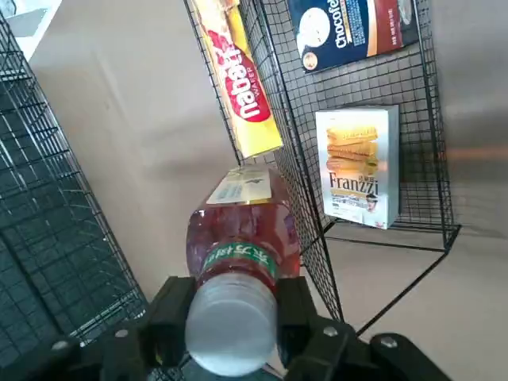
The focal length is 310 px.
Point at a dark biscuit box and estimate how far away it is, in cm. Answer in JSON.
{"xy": [350, 27], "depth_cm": 32.4}
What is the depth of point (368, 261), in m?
0.513
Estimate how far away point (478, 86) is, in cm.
32.3
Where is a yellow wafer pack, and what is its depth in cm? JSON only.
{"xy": [236, 72], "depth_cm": 24.7}
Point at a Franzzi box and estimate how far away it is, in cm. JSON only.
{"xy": [356, 164], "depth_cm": 40.0}
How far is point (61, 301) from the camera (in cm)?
153.1
